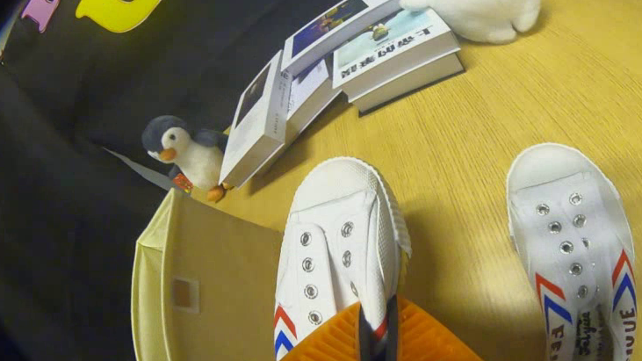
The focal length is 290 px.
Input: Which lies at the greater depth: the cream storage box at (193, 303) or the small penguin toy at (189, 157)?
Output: the small penguin toy
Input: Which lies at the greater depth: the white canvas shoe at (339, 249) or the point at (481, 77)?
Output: the point at (481, 77)
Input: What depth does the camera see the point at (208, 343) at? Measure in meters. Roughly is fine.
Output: 0.21 meters
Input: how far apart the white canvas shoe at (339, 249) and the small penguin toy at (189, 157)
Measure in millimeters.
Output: 508 millimeters
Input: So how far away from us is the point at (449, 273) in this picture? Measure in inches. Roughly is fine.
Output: 9 inches
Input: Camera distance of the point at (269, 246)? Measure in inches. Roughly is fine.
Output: 14 inches
